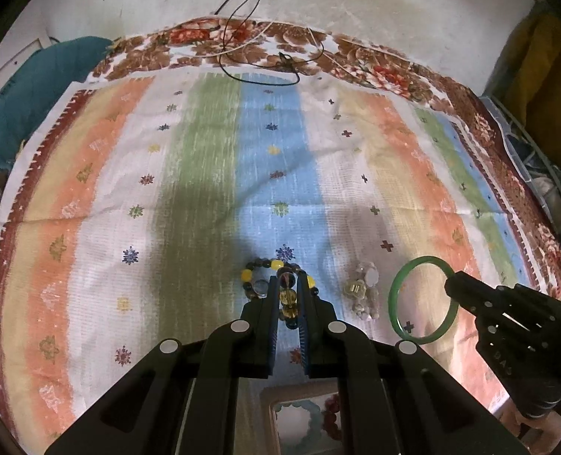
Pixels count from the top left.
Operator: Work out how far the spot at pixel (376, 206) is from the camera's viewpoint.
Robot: 31.6 centimeters
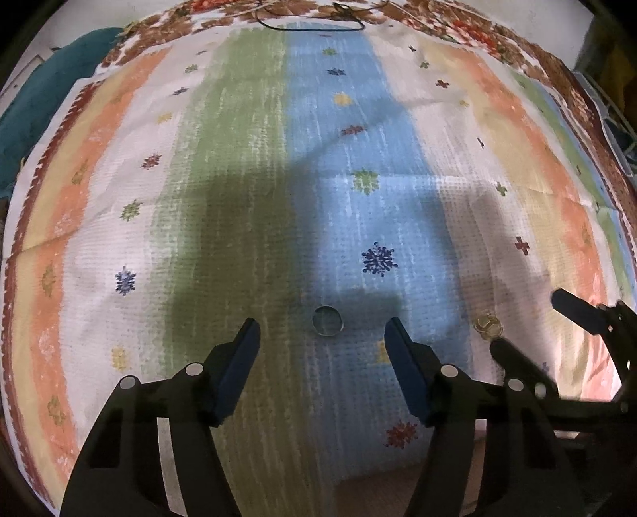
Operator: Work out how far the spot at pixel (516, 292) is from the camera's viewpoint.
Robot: 15.0 centimeters
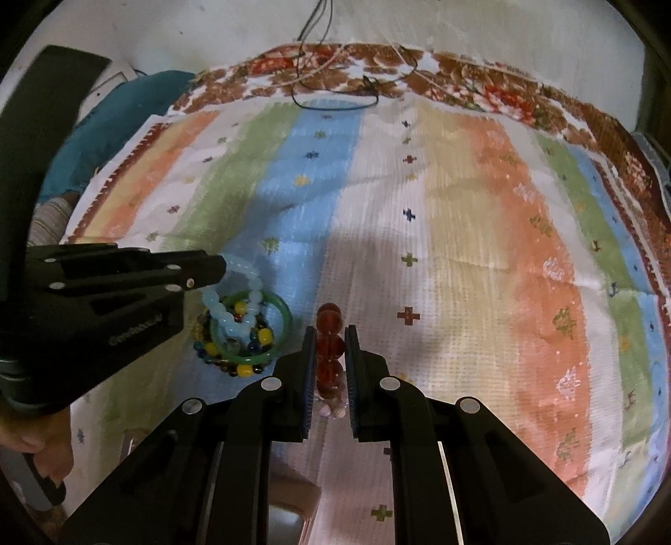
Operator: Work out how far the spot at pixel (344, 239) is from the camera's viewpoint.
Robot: 25.8 centimeters
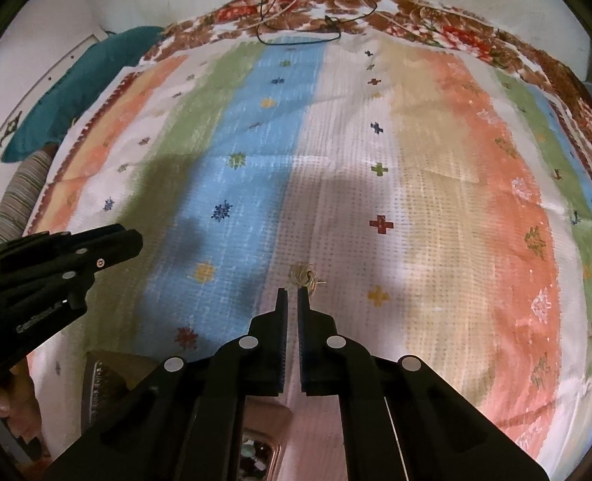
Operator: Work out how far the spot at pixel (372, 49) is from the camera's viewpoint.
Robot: 31.2 centimeters
